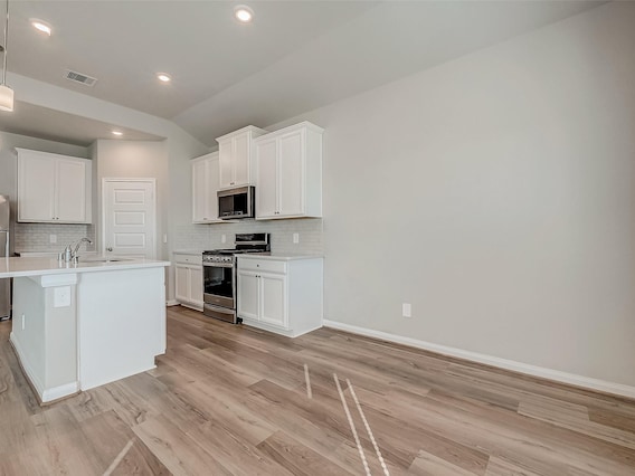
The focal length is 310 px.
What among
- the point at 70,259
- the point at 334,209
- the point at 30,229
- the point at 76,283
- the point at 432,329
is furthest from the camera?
the point at 30,229

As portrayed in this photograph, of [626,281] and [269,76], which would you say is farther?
[269,76]

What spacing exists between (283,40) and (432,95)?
156 centimetres

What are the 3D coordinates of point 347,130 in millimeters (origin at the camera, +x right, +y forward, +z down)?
(345, 3662, -1284)

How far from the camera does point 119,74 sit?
3.49m

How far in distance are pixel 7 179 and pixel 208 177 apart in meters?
2.97

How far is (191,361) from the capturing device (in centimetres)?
268

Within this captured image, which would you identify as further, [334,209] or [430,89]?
[334,209]

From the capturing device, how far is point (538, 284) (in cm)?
253

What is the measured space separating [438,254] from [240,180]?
273cm

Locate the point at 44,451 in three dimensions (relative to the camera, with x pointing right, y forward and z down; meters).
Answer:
(-1.41, 1.50, 1.10)

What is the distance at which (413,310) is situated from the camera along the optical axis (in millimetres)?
3145

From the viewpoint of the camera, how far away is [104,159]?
487 centimetres

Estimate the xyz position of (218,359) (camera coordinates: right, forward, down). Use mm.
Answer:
(-907, 2745, 1107)

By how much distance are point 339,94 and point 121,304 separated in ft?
10.3

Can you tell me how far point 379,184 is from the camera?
340 cm

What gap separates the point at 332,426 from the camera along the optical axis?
1803 mm

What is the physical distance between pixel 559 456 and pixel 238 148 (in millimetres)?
4240

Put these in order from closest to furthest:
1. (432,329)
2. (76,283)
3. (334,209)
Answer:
(76,283)
(432,329)
(334,209)

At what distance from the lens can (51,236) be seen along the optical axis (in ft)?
15.9

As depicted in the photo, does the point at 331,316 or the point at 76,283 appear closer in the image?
the point at 76,283

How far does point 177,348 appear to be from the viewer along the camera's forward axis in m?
2.99

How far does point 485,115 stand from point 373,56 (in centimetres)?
120
